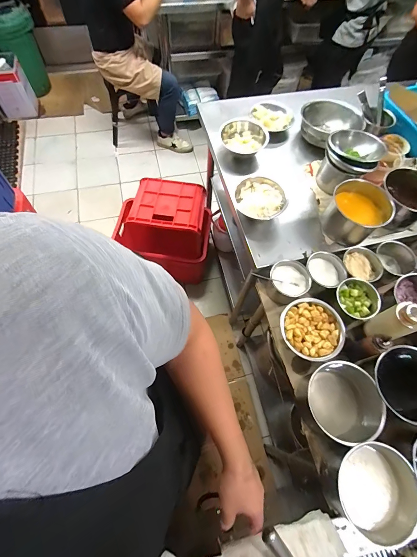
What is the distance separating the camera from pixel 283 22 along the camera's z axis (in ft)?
5.13

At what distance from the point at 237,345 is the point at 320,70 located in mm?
1771

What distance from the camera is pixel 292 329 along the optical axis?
72.8 centimetres

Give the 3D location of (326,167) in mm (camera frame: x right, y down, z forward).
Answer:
(381, -356, 889)

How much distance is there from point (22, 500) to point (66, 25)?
2.87 metres

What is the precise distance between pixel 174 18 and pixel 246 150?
1288 mm

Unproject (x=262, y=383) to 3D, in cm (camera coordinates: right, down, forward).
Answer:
(24.9, 48.0, 126.4)

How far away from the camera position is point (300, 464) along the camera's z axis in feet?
2.89

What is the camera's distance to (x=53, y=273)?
5.92 inches

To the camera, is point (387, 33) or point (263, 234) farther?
point (387, 33)

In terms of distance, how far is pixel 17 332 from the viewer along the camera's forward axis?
13.6 centimetres

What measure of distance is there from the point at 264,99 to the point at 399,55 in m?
0.72

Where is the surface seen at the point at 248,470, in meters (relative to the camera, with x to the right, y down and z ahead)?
(0.063, 0.304, 0.439)

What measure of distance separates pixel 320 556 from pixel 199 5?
221.8 centimetres

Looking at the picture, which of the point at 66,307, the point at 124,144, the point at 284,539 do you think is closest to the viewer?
the point at 66,307

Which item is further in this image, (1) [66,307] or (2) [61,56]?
(2) [61,56]

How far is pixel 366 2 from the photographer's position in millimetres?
1350

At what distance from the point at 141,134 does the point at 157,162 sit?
9.00 inches

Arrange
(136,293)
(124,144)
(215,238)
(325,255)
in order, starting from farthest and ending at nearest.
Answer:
(124,144)
(215,238)
(325,255)
(136,293)

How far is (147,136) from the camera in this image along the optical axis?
77.88 inches

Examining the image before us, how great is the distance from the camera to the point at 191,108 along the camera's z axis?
6.228 feet

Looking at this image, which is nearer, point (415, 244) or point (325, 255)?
point (325, 255)

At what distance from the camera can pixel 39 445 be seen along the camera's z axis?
145mm
